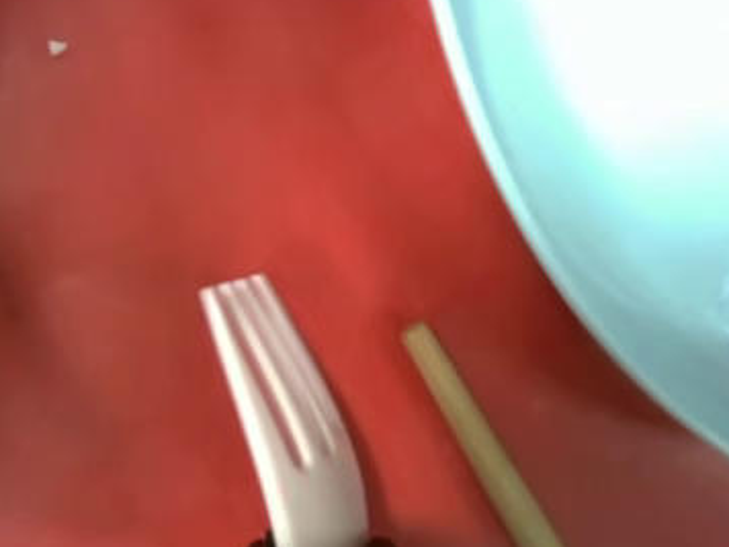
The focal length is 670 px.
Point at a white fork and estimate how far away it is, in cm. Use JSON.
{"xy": [306, 461], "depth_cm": 9.4}
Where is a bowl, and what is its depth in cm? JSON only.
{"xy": [723, 115], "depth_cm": 9.5}
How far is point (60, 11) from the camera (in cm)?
8.6
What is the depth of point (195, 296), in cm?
9.4
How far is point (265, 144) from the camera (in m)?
0.091
